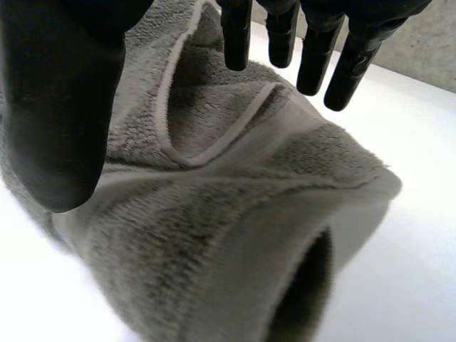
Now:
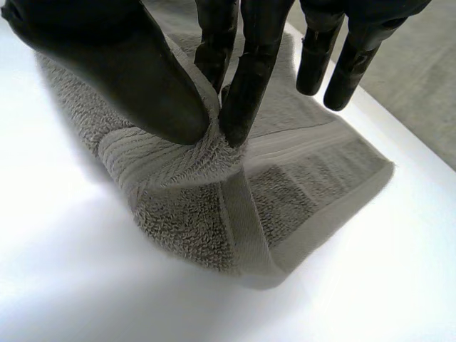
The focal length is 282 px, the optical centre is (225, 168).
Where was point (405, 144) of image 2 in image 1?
[389, 82]
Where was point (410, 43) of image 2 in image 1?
out of view
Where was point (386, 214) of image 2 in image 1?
[417, 155]
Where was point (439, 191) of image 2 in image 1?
[440, 112]
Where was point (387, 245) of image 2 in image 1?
[436, 183]
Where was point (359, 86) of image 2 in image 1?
hidden
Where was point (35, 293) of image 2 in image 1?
out of view
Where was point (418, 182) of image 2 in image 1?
[421, 112]
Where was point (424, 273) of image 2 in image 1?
out of view
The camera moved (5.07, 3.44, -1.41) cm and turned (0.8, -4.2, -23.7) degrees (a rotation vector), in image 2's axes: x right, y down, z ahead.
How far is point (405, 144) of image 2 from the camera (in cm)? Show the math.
In image 1: (389, 82)
Lens distortion: small
Without the rotation = (389, 82) rotated by (-0.8, 4.2, 23.7) degrees = (438, 163)
Shift in x = 438 − 405 = 33 px
Pixels from centre = 438 − 225 = 213 px
Depth = (focal length × move right − pixels from centre × move ahead) / shift = (282 × 5.07 − 213 × (-1.41)) / 33 = (1429.74 − (-300.33)) / 33 = 1730.07 / 33 = 52.4 cm
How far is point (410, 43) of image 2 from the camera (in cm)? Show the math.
In image 1: out of view, so can't triangulate
Depth ≈ 59.7 cm
